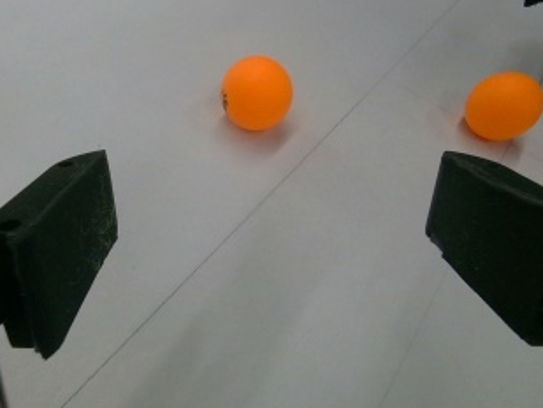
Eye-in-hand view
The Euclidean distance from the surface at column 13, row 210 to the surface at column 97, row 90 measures 0.178 metres.
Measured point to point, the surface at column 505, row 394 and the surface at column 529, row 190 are 0.125 metres apart.
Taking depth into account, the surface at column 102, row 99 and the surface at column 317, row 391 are 0.191 metres apart.
